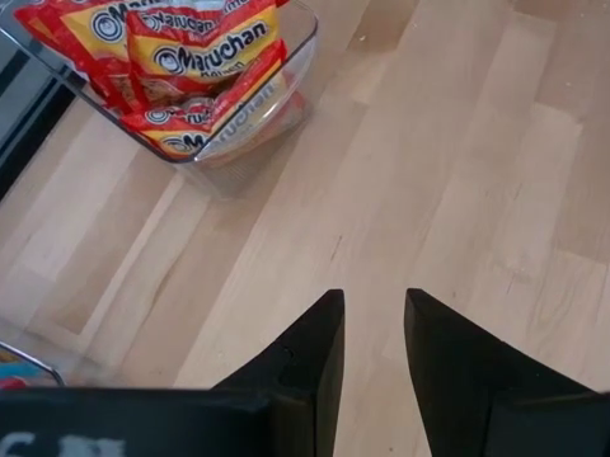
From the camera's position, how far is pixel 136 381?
0.33 meters

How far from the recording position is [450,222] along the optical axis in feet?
1.11

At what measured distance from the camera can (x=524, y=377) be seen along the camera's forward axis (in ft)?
0.19

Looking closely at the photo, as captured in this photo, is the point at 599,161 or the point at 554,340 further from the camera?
the point at 599,161

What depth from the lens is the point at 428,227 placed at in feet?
1.11

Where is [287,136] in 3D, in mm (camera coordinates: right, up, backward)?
(-15, 86, -390)

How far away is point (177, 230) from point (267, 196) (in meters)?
0.09

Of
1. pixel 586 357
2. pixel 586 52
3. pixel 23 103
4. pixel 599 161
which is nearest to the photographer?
pixel 586 357

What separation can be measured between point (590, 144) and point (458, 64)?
0.464 feet

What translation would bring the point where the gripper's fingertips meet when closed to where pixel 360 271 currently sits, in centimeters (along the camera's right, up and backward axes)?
(2.8, -1.5, -22.8)

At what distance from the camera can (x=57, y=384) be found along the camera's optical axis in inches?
10.99

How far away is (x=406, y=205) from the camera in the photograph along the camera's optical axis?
0.35 m

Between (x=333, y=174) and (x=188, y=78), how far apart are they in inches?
5.56

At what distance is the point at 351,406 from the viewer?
30.2 centimetres

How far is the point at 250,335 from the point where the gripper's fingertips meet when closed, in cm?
24.0

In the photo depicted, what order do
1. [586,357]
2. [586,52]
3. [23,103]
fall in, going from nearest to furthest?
[586,357]
[586,52]
[23,103]

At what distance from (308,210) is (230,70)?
0.13 metres

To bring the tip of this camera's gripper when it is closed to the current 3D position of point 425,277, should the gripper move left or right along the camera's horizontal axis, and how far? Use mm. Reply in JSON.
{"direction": "right", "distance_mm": 79}

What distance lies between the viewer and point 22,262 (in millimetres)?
383

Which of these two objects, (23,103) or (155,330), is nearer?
(155,330)

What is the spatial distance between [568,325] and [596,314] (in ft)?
0.08

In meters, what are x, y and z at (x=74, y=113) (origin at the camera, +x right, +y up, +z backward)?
(-0.232, 0.116, -0.432)

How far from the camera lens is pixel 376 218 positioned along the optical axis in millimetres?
349

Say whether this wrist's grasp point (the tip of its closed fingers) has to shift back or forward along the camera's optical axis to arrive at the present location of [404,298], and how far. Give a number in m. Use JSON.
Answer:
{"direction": "forward", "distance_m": 0.215}

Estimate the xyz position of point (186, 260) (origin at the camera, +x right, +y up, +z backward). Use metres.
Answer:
(-0.101, -0.028, -0.362)

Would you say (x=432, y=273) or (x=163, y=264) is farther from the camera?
(x=163, y=264)

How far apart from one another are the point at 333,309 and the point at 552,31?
43.7cm
